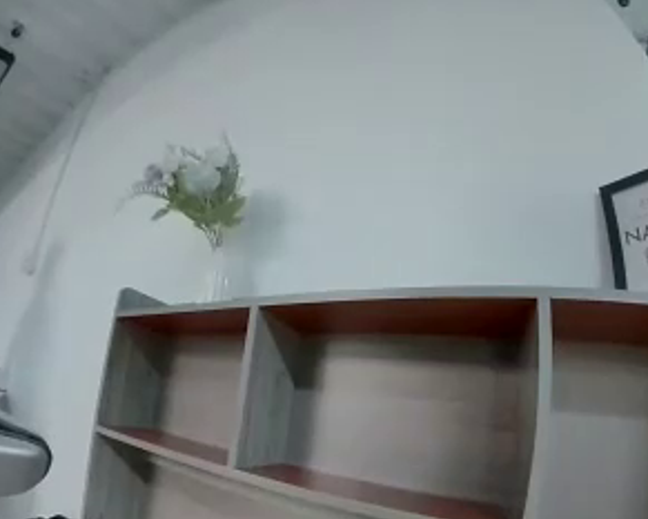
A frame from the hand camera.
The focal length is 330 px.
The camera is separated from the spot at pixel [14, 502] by 612 millimetres.
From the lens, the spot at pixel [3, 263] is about 1452 millimetres away.
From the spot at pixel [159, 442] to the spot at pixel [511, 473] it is 498 millimetres.
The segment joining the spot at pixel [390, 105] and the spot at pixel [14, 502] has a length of 1588 millimetres.
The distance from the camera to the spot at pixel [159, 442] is 424 millimetres.
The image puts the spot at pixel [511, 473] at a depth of 347 millimetres.
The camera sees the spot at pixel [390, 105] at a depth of 707 millimetres.
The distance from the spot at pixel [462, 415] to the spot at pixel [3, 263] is 2289 millimetres.
